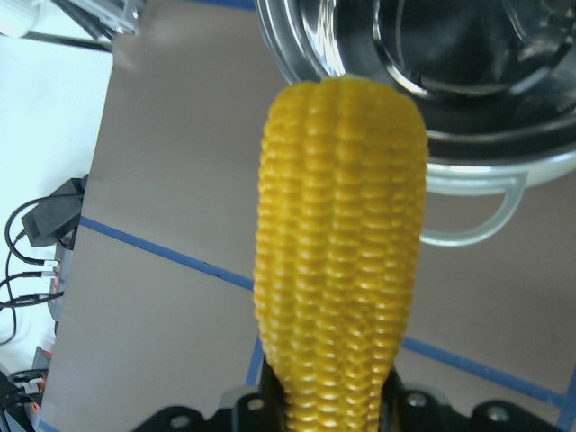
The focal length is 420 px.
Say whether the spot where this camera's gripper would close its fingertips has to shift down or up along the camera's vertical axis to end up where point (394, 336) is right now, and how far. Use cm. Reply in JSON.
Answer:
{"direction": "up", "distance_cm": 2.4}

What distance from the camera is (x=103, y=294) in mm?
419

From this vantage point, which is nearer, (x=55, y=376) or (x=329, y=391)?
(x=329, y=391)

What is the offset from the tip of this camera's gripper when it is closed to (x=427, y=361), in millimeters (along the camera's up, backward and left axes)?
(-54, -161, -92)

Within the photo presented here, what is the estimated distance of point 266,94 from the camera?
361mm

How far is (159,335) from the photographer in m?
0.398

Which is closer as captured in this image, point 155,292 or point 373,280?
point 373,280

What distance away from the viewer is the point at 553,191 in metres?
0.293

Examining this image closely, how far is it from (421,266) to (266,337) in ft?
0.744

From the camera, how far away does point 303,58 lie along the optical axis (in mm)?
233

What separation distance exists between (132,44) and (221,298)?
259mm

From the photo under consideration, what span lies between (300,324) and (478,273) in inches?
9.32

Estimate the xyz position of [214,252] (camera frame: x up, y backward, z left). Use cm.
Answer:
(-3.4, -37.8, 7.0)

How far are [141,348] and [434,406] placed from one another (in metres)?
0.356

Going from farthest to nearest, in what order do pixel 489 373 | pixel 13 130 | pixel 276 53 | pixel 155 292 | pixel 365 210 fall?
pixel 13 130, pixel 155 292, pixel 489 373, pixel 276 53, pixel 365 210

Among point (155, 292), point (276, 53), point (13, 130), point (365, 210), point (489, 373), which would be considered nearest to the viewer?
point (365, 210)

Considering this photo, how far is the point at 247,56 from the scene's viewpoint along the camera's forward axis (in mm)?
366

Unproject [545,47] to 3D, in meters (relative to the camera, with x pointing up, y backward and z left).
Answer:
(0.106, -0.260, -0.159)

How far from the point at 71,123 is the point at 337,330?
1.747 ft

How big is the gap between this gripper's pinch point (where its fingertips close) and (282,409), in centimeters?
4.0

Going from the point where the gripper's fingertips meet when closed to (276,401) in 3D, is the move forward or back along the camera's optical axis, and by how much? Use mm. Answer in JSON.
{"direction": "back", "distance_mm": 43}

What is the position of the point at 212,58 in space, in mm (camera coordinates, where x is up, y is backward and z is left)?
(141, -376, 72)

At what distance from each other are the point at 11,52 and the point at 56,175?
188 mm

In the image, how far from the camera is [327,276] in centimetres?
11.2

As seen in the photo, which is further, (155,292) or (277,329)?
(155,292)

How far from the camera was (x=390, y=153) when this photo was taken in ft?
0.358

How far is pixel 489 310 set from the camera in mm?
307
